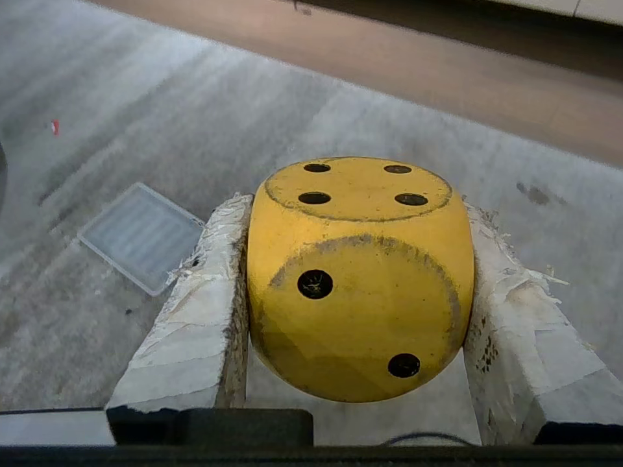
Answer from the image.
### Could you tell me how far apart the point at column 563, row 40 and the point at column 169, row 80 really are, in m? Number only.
1.13

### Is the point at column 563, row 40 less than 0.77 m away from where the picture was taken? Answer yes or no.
No.

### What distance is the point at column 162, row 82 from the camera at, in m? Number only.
1.22

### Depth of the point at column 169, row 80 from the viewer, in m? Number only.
1.22

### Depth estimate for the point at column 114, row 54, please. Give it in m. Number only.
1.33

